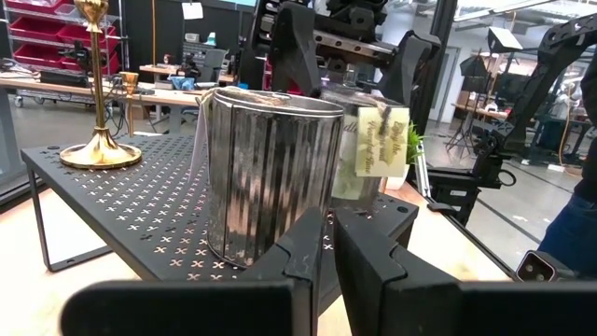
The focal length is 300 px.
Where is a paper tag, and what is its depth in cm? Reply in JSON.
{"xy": [380, 148], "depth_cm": 21.5}
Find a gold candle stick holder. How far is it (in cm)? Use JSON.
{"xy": [103, 154], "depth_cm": 27.4}
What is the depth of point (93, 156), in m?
0.271
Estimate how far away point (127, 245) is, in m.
0.174
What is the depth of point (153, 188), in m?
0.246
